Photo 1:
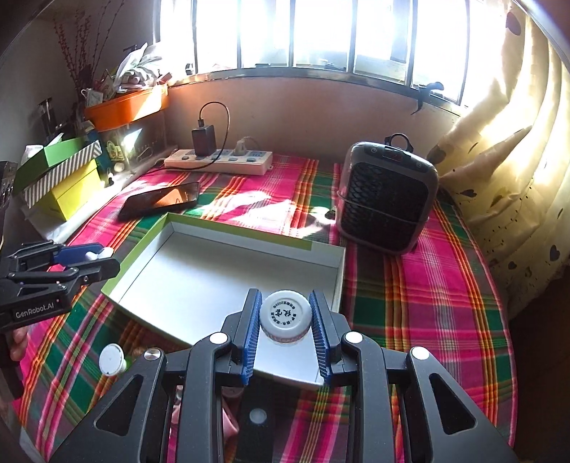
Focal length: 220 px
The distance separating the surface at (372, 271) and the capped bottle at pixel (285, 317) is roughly 18.9 centimeters.
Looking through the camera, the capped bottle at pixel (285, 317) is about 10.3 centimeters away.
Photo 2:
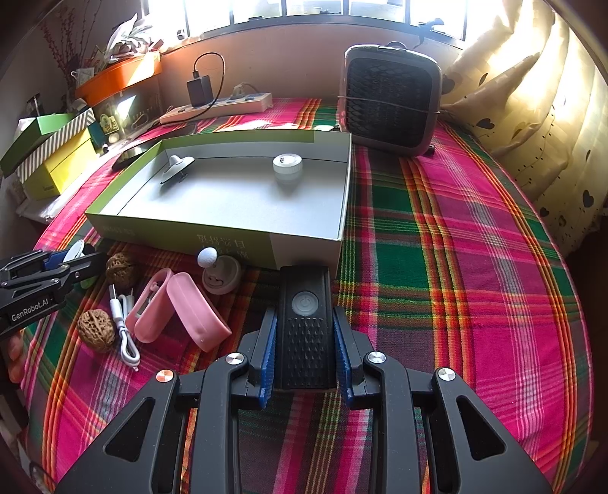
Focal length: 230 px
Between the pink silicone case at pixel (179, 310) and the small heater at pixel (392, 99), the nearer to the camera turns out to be the pink silicone case.
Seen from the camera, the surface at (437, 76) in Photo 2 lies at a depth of 16.0 centimeters.
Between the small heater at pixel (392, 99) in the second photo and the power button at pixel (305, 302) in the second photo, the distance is 23.0 centimeters.
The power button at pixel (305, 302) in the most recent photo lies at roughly 11.2 centimeters from the camera.
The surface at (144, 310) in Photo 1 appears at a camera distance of 20.2 centimeters.
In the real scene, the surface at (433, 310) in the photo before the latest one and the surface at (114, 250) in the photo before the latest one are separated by 45.3 centimeters, point to point.
